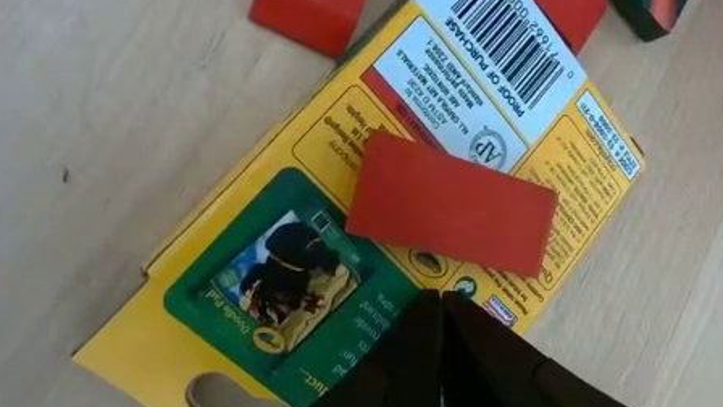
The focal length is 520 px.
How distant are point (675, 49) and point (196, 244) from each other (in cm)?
13.8

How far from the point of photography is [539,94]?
11.0cm

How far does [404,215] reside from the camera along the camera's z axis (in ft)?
0.30

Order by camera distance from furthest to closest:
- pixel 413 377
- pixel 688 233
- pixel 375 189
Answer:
pixel 688 233 → pixel 375 189 → pixel 413 377

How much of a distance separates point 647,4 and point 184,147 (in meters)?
0.12

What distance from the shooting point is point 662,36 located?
5.42 inches

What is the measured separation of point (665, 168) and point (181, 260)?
0.428ft

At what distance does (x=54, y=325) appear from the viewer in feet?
0.30

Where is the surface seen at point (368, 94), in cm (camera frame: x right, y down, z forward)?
(0.1, -2.0, 9.5)

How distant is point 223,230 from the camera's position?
0.284 feet

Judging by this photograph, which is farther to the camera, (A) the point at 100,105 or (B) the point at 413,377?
(A) the point at 100,105

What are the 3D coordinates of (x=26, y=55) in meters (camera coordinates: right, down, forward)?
(-0.055, -0.024, 0.089)

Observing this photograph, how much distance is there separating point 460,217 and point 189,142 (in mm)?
52

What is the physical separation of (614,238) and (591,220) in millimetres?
27

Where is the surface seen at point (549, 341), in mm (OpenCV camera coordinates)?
(48, 35, 130)

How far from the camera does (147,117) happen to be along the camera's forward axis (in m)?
0.10

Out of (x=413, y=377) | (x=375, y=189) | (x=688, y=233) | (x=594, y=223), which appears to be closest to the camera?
(x=413, y=377)

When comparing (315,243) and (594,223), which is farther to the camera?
(594,223)

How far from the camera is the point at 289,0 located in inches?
3.94

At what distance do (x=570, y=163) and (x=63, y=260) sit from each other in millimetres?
101

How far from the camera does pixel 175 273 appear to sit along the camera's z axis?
0.08 metres

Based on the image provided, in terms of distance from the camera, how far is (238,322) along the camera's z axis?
0.09 meters

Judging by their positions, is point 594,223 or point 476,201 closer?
point 476,201
